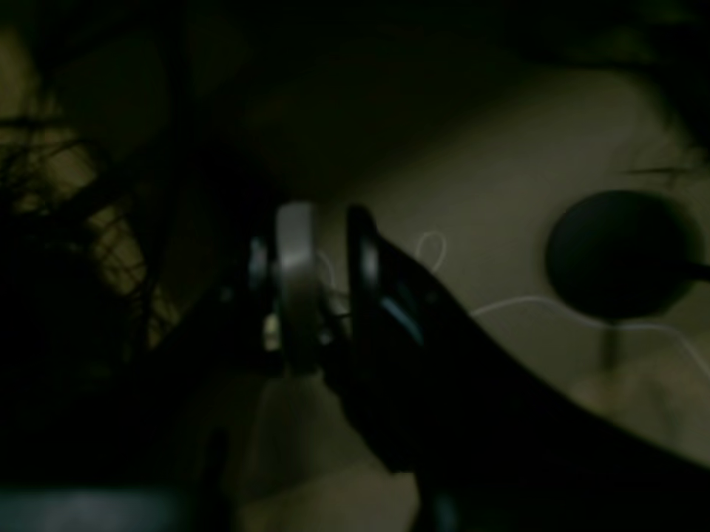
camera to the surface at x=563, y=163 distance pls
Round it. Roughly 0.58 meters
How far is the surface at x=451, y=57 from me, looking through this camera? Round it. Roughly 0.58 meters
How far apart are the surface at x=689, y=374 and the surface at x=436, y=96 in real space, point to point? Round it. Roughly 0.54 meters
I'm checking: the surface at x=573, y=190 further than 0.28 meters from the camera? Yes
Determine whether the surface at x=436, y=96 is positioned at a distance of less than 0.84 meters from the camera. Yes
